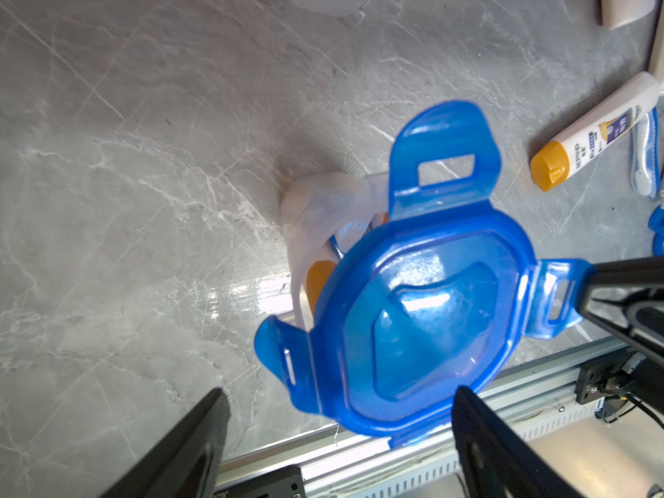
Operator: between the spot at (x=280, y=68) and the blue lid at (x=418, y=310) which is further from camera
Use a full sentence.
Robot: Between the spot at (x=280, y=68) and the blue lid at (x=418, y=310), the greater distance from the camera belongs to the spot at (x=280, y=68).
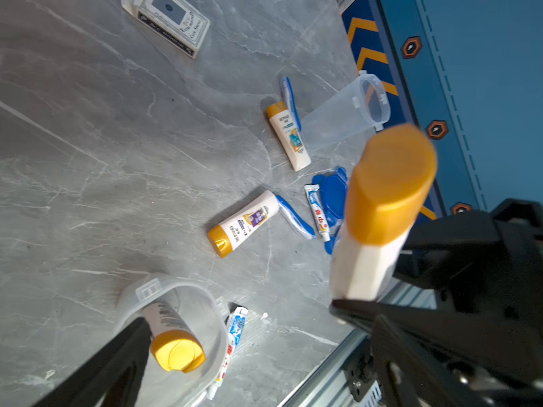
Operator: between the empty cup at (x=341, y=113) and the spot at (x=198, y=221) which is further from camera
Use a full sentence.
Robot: Between the empty cup at (x=341, y=113) and the spot at (x=198, y=221), the greater distance from the camera belongs to the empty cup at (x=341, y=113).
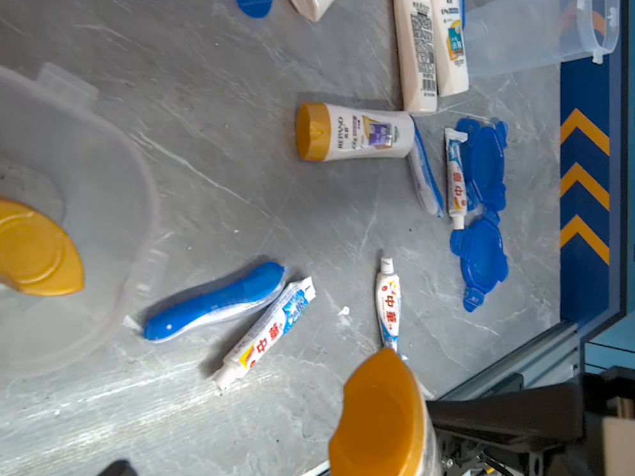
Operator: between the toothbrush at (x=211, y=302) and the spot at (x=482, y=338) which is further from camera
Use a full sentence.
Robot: Between the toothbrush at (x=211, y=302) and the spot at (x=482, y=338), the greater distance from the camera belongs to the spot at (x=482, y=338).
